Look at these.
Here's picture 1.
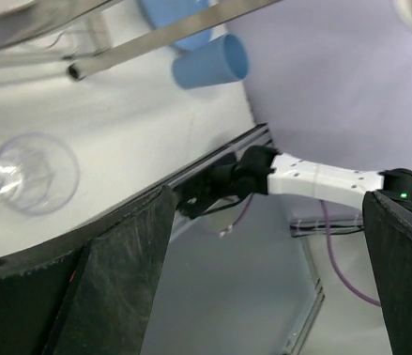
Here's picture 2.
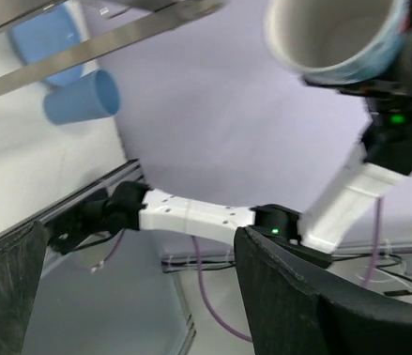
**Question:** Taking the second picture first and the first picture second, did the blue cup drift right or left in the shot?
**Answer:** right

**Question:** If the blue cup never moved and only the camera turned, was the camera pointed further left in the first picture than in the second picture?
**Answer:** yes

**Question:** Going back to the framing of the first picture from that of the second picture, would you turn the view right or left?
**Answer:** left

